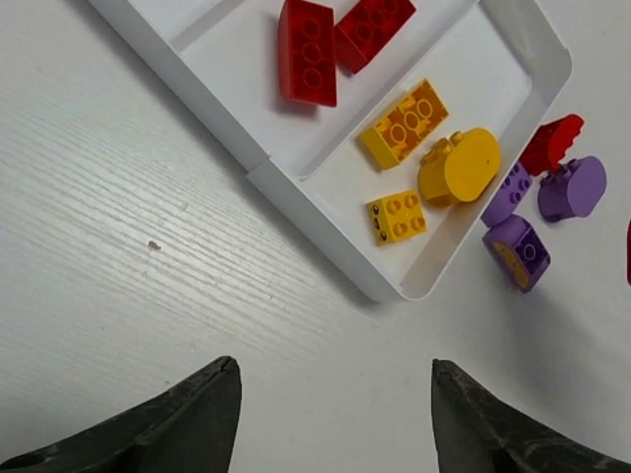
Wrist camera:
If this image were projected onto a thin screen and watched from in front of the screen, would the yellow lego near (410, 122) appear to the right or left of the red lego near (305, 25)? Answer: right
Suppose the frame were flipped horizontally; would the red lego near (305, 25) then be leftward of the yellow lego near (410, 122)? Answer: no
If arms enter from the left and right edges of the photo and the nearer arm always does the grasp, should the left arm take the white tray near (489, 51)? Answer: no
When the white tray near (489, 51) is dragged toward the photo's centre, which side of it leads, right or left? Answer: left
